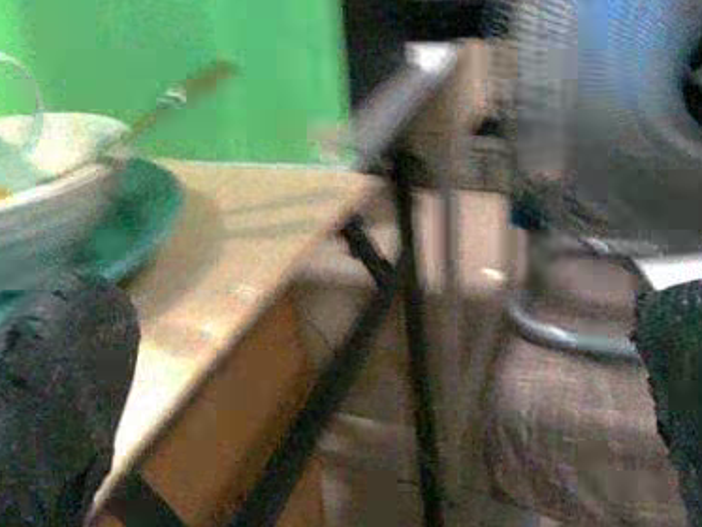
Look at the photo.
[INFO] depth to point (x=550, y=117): 72.5 centimetres
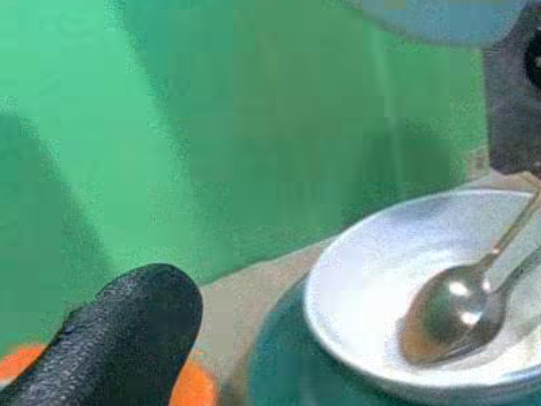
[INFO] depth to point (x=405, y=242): 32.1 centimetres
